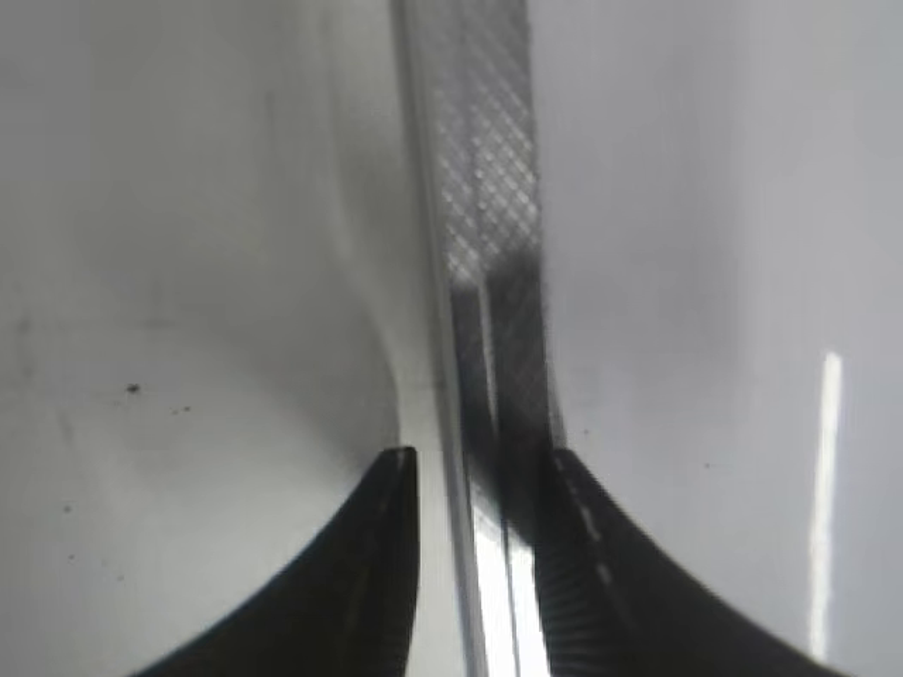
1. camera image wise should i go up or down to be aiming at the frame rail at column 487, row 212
up
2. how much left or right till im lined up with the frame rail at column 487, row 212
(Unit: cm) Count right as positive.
+0.3
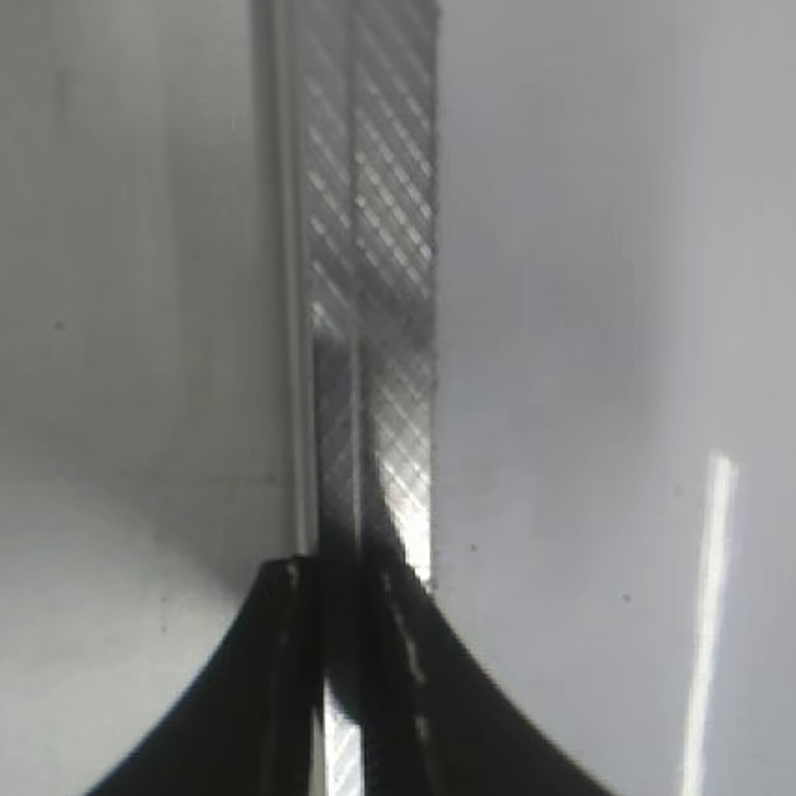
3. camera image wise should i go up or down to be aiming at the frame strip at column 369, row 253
up
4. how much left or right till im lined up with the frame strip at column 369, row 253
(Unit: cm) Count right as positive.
+0.5
